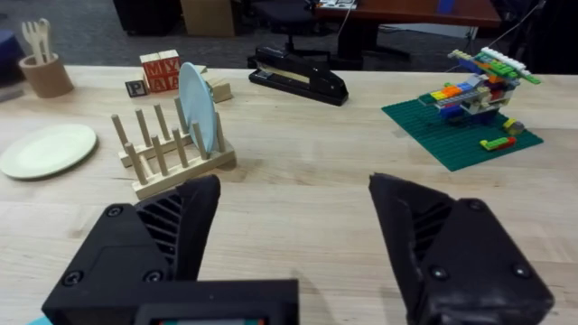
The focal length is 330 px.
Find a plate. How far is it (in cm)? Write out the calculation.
Position in the image: (195, 96)
Edges: (187, 62), (209, 151)
Size in the image = √((209 − 187)² + (151 − 62)²) = 92 px
Real size ≈ 10.9 cm
Depth = focal length × real size ÷ size in the image = 330 × 10.9 ÷ 92 = 39.1 cm
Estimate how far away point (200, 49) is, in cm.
284.7
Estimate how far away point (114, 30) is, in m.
3.227
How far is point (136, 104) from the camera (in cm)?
55.0
